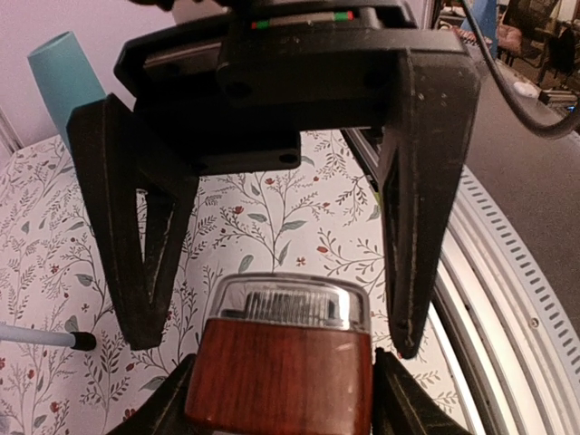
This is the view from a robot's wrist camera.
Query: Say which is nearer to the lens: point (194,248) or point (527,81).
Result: point (194,248)
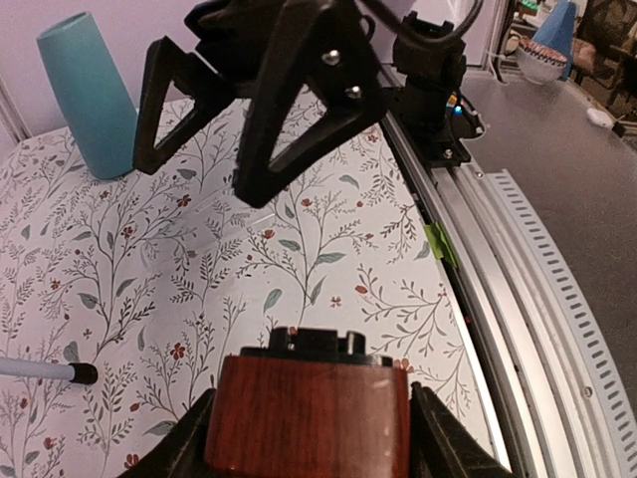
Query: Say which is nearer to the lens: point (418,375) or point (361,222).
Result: point (418,375)
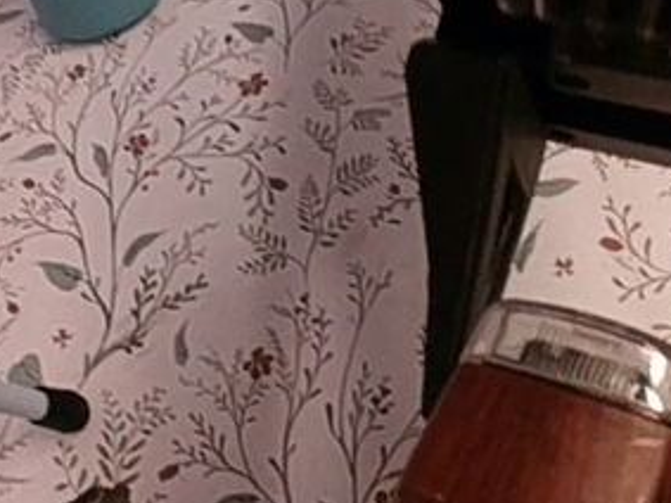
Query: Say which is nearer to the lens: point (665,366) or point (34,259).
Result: point (665,366)
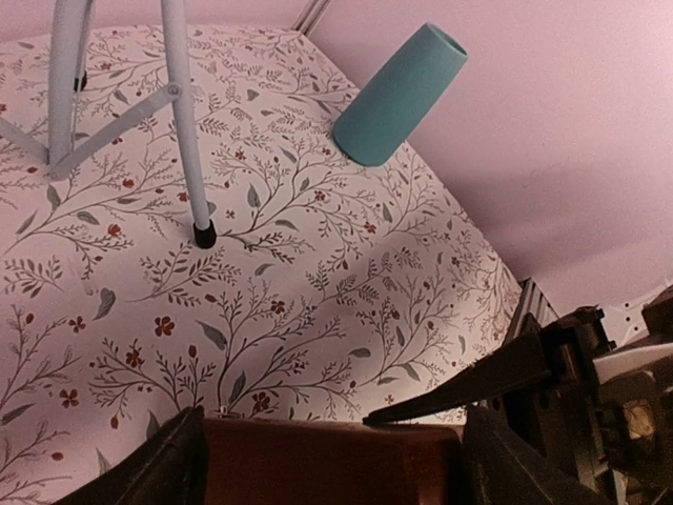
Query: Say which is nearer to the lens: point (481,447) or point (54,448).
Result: point (481,447)
